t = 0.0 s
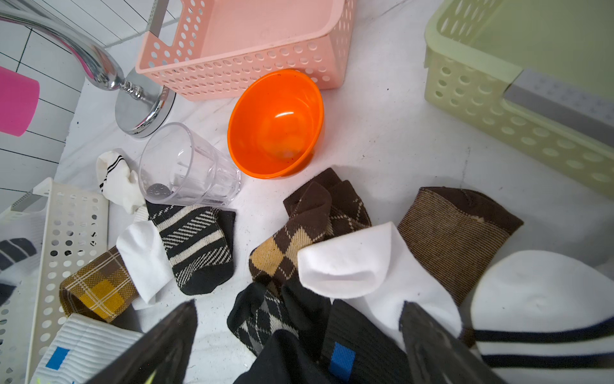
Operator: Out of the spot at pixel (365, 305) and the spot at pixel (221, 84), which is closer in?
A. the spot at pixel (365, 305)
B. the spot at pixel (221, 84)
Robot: A.
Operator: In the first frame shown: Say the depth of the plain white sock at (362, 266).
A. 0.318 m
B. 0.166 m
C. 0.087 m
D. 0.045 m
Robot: B.
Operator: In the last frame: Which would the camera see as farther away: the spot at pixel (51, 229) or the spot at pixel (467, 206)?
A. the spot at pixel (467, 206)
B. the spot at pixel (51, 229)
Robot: B.
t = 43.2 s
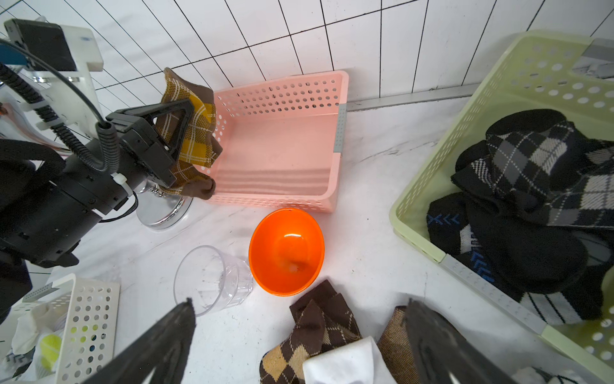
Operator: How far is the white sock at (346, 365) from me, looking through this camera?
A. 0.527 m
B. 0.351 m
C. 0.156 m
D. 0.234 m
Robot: D.
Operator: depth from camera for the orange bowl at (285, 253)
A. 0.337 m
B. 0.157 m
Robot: A.
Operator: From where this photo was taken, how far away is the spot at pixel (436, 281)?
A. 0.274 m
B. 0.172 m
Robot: A.
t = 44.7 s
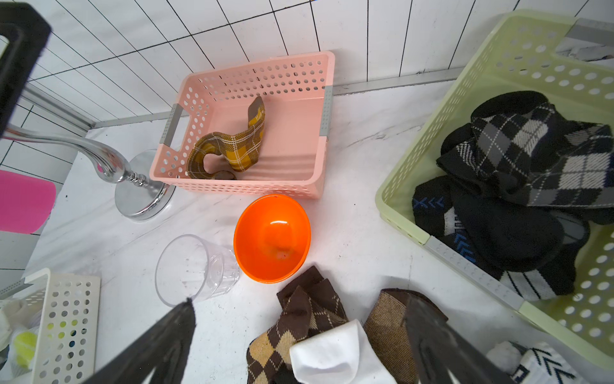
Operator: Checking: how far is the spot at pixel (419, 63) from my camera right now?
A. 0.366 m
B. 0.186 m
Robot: A.
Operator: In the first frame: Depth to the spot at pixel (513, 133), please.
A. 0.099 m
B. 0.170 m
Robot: B.
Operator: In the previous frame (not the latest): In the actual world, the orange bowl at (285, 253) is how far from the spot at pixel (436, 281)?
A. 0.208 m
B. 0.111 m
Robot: A.
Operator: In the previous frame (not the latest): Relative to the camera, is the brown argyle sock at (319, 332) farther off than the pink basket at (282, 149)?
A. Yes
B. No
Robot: B.
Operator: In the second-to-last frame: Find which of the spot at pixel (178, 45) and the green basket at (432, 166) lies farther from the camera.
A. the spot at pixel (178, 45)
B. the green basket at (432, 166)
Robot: A.
